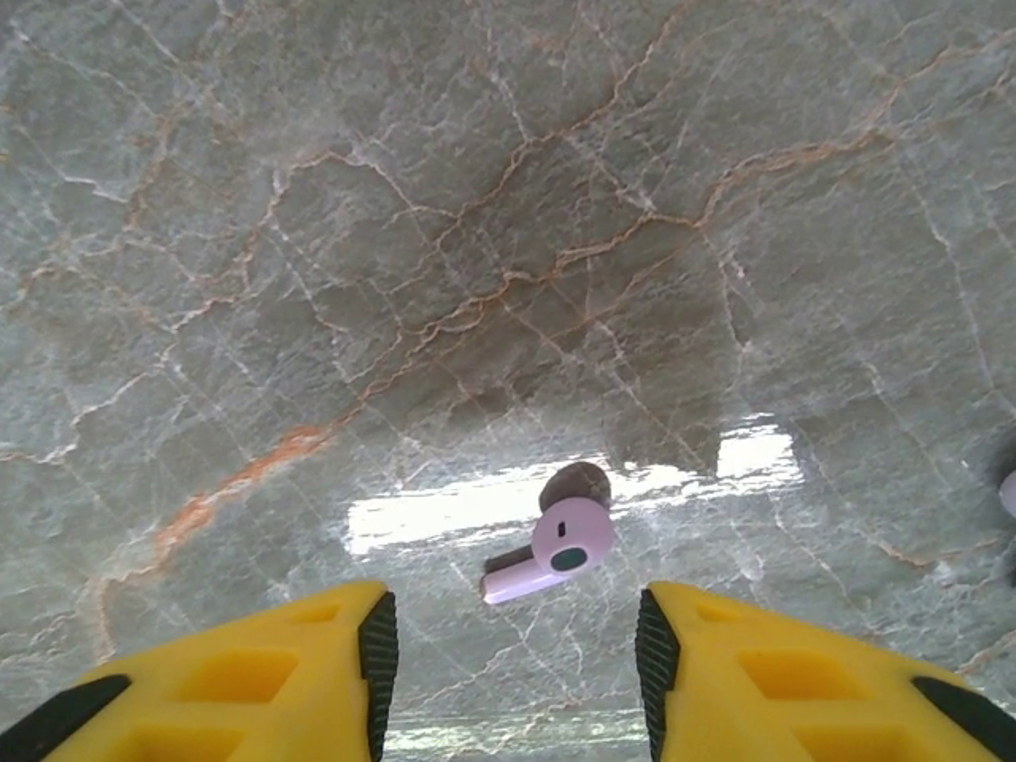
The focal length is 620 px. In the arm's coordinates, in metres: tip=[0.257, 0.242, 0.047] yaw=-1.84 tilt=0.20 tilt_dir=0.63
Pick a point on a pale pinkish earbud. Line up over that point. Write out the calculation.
Pale pinkish earbud: pixel (554, 545)
Spot straight below the gripper: (540, 510)
Gap right in the image ≈ 0.003 m
Gap up in the image ≈ -0.004 m
Image right, in the arm's axes = (cos(yaw), sin(yaw)) = (cos(-1.84), sin(-1.84)) = (-0.266, -0.964)
Image up, in the arm's axes = (-sin(yaw), cos(yaw)) = (0.964, -0.266)
Move = gap right × image right + gap up × image up = 0.003 × (-0.266, -0.964) + (-0.004) × (0.964, -0.266) = (-0.005, -0.002) m
Goal = tip + move = (0.257, 0.242) + (-0.005, -0.002) = (0.252, 0.240) m
Length of the move = √((-0.005)² + (-0.002)²) = 0.005 m
Already lined up (within 0.02 m)? 0.005 < 0.02, so yes
